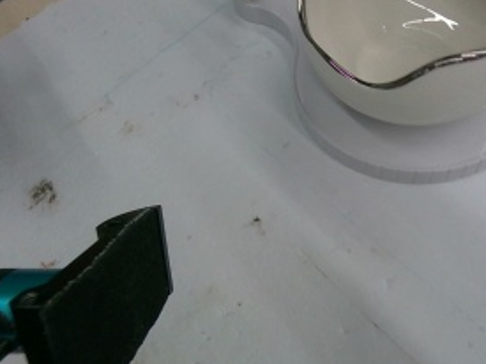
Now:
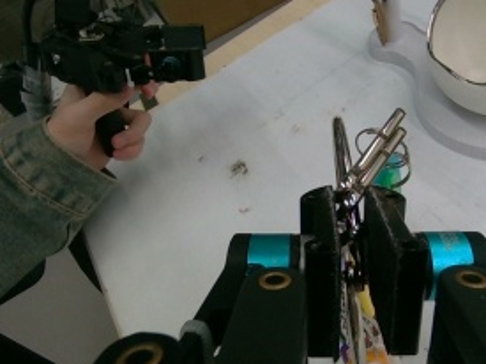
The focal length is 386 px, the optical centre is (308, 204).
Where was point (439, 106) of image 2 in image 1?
[323, 99]
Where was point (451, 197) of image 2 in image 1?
[339, 237]
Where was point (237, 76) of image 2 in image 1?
[47, 37]
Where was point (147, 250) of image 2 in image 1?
out of view
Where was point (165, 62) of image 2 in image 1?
out of view
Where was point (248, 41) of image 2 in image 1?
out of view
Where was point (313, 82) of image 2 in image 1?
[156, 51]
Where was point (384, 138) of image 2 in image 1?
moved
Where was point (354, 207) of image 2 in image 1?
moved
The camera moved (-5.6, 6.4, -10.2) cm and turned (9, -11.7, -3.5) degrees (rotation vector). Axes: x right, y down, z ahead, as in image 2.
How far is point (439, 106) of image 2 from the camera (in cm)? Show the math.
Same point in image 1: (323, 99)
Lens distortion: small
With the camera's turn undone = (323, 99) rotated by (-9, 11.7, 3.5) degrees = (407, 163)
Disparity in y = 163 - 106 = 57 px
Pixels from centre = 163 - 204 = -41 px
Depth = (focal length · move down - pixels from centre · move ahead) / disparity = (386 · 6.4 - (-41) · (-10.2)) / 57 = (2470.4 - 418.2) / 57 = 2052.2 / 57 = 36.0 cm
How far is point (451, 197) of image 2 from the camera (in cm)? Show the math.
Same point in image 1: (339, 237)
Lens distortion: small
With the camera's turn undone = (339, 237) rotated by (-9, 11.7, 3.5) degrees = (419, 307)
Disparity in y = 307 - 197 = 110 px
Pixels from centre = 307 - 204 = 103 px
Depth = (focal length · move down - pixels from centre · move ahead) / disparity = (386 · 6.4 - 103 · (-10.2)) / 110 = (2470.4 - (-1050.6)) / 110 = 3521 / 110 = 32.0 cm
